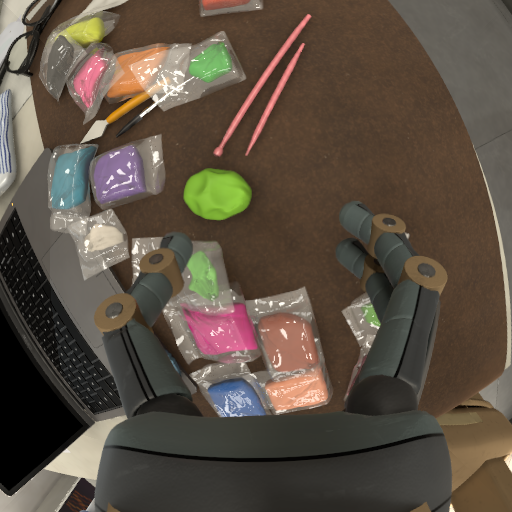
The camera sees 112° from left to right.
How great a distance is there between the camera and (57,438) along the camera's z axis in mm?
227

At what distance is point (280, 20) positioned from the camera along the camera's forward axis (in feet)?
0.54

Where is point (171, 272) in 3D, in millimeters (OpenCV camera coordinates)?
(-33, 6, 98)

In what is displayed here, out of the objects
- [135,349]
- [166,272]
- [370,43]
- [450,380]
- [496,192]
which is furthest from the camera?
[496,192]

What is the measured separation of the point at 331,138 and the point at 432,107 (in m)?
0.10

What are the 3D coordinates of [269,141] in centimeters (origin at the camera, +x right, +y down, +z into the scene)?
(1.0, -8.9, 19.0)

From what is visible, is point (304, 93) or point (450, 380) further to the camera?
point (450, 380)

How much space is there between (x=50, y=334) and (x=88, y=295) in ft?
0.38

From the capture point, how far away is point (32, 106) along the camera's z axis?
20.0 centimetres

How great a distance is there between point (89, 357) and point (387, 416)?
31.6cm

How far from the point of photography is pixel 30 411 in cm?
21.7

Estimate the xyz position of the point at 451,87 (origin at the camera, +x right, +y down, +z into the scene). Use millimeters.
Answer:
(839, -723, 739)

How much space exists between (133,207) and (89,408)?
0.964ft

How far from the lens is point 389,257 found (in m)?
0.08

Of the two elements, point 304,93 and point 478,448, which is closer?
point 304,93

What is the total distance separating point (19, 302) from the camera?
0.825 ft

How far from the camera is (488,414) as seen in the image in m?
0.33

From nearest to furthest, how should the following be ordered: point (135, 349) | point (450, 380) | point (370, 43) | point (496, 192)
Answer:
point (135, 349) → point (370, 43) → point (450, 380) → point (496, 192)

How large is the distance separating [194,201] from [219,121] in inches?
2.81

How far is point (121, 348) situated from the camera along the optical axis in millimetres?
65

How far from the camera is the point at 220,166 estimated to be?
0.650ft
